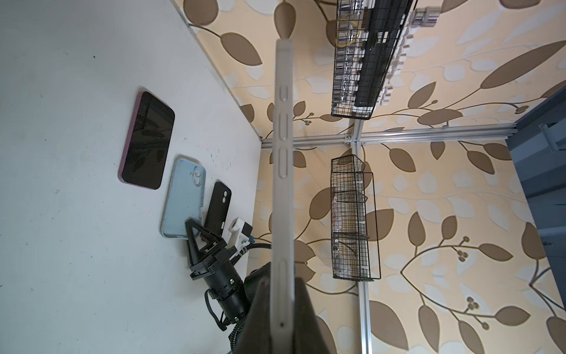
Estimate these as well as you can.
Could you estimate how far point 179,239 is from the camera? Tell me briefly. 41.0 centimetres or so.
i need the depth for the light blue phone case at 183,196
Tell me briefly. I'd say 42.0 centimetres.
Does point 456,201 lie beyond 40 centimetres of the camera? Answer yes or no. Yes
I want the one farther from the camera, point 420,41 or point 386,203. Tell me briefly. Point 386,203 is more distant.
